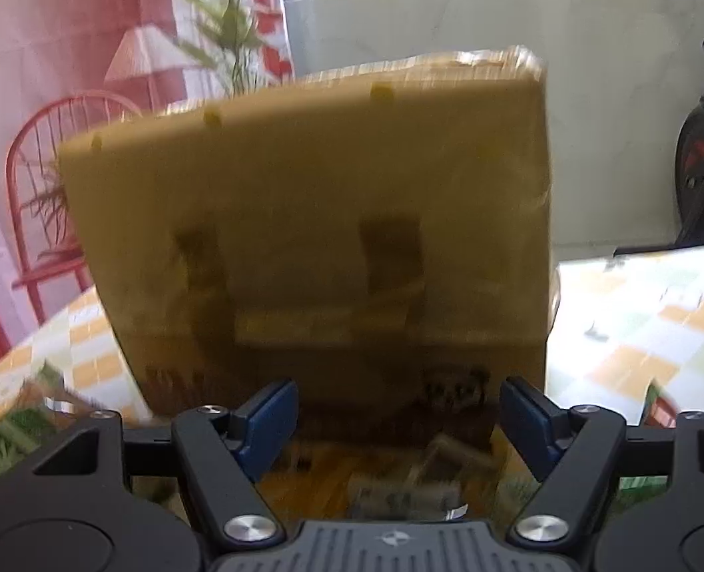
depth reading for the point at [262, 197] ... 24.2 cm.
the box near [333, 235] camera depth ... 24.2 cm.
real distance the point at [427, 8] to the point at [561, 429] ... 167.5 cm.
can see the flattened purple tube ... NO.
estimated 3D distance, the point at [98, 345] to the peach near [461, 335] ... No peach in this image.
